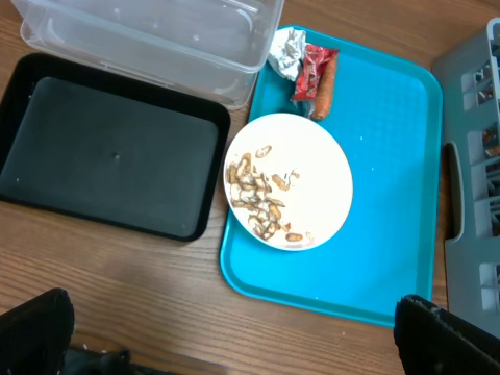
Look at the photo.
**Is the white bowl @ column 307, row 152 beyond where the jaws end up after a 27 centimetres advance along their pointing direction?**
Yes.

**How big is the gap between the gripper tips and the black tray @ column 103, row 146? Answer in a sentence.**
The gap is 39.6 centimetres.

**The white bowl @ column 307, row 152 is on the left or the right of the end effector? Answer in a sentence.**
It's right for the white bowl @ column 307, row 152.

